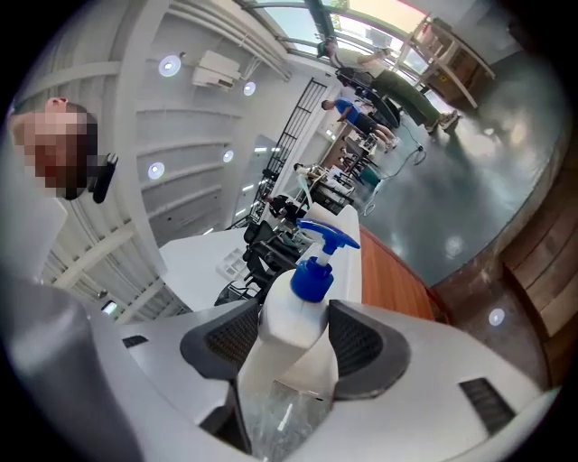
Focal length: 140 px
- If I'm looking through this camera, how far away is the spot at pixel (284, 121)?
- Around 5.02 meters
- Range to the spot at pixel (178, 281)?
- Around 2.46 meters
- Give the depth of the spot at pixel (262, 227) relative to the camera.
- Around 1.75 meters
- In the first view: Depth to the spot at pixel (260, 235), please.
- Around 1.79 meters
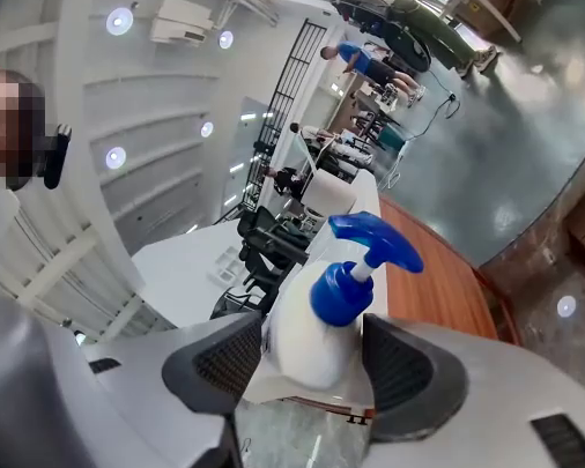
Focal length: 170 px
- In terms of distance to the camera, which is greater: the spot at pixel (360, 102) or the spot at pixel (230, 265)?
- The spot at pixel (230, 265)
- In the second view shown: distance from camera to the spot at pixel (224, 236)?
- Around 4.62 meters
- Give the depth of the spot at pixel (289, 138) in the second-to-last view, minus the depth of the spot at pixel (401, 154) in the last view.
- 3.86 meters
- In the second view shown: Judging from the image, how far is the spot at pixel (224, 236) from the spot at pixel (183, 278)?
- Around 1.65 meters
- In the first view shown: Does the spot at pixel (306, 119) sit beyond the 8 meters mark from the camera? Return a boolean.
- False
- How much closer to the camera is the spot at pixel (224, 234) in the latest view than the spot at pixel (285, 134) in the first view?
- 0.76 meters
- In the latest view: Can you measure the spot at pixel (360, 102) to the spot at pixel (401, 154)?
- Around 1.00 meters
